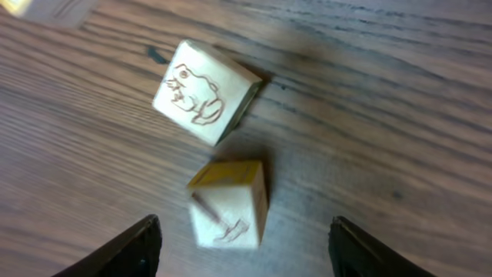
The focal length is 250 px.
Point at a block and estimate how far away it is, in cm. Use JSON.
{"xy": [226, 188], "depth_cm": 10.0}
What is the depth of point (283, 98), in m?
0.12
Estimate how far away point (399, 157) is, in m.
0.11
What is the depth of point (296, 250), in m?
0.14
